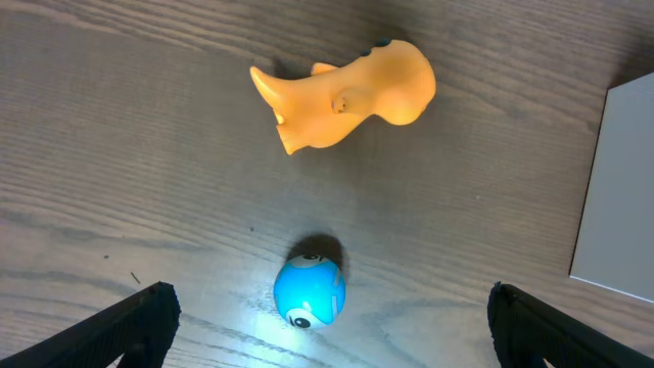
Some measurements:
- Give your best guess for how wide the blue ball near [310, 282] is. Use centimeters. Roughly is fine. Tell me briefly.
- Measured across, the blue ball near [310, 282] comes to 6 centimeters.
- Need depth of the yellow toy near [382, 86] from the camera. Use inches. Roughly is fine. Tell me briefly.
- The yellow toy near [382, 86] appears at a camera distance of 10 inches.
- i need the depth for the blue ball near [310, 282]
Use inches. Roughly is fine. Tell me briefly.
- From the viewpoint of this photo, the blue ball near [310, 282] is 10 inches away.
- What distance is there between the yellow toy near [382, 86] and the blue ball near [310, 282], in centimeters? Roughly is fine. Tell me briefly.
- Between the yellow toy near [382, 86] and the blue ball near [310, 282], the distance is 16 centimeters.
